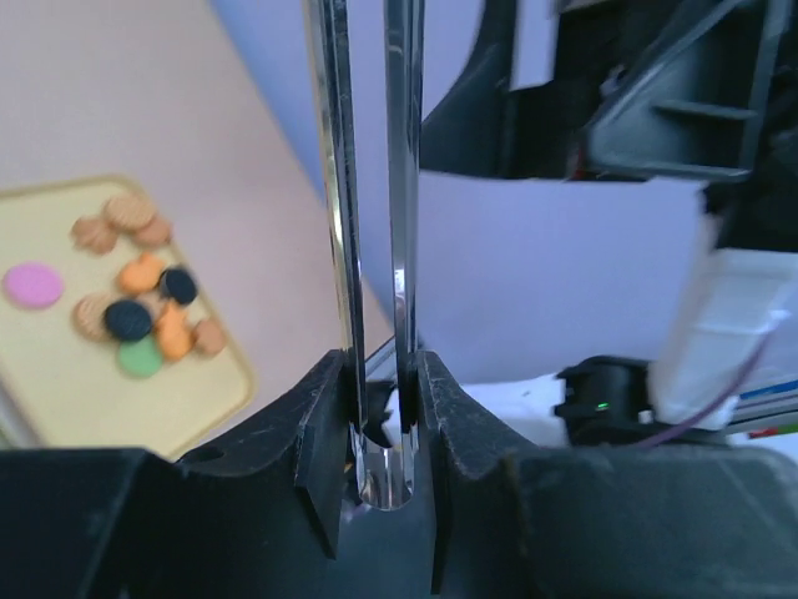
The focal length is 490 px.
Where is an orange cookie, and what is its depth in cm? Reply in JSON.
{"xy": [129, 211], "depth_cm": 53.8}
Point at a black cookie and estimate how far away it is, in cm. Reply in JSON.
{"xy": [129, 321], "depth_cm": 48.7}
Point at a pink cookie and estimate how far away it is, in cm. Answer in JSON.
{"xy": [31, 283], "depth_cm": 45.1}
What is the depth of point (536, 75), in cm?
64.1
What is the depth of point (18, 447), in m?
0.406
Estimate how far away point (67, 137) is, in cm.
53.0
